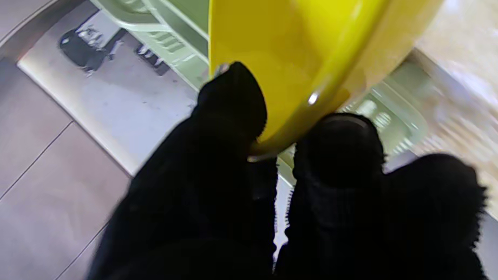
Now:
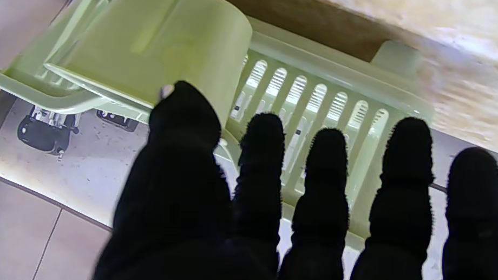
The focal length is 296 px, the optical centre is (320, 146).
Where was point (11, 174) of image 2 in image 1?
[38, 74]
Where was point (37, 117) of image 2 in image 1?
[81, 34]
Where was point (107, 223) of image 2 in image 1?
[107, 148]
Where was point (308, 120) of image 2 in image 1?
hidden
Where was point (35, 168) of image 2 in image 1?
[62, 77]
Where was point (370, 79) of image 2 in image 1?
[385, 86]
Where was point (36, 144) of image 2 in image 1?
[72, 55]
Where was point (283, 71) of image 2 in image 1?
hidden
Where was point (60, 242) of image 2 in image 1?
[57, 150]
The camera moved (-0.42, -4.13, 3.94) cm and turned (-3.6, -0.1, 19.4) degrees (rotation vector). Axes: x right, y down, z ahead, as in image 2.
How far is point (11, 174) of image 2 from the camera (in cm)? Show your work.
In image 1: (38, 74)
Lens distortion: too large to triangulate
Depth ≈ 61.6 cm
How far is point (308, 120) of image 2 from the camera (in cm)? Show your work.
In image 1: hidden, so can't triangulate
Depth ≈ 27.0 cm
